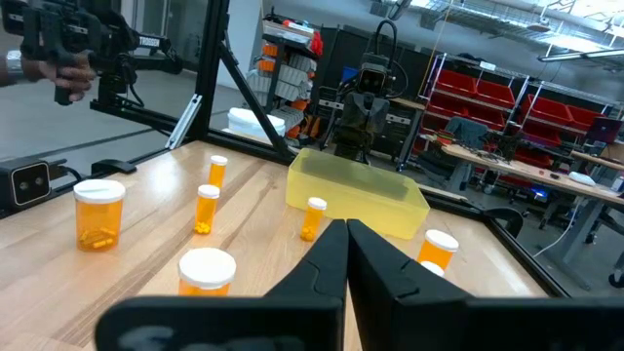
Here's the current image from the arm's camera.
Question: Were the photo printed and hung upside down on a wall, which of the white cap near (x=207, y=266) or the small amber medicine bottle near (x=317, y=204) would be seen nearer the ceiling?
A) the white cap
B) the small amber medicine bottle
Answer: A

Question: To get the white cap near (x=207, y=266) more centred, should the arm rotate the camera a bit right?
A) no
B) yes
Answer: A

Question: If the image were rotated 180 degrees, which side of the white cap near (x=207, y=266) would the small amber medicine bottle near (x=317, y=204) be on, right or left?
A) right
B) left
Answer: B

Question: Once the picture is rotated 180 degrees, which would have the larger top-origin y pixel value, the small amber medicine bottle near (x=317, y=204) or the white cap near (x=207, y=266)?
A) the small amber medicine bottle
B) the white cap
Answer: A

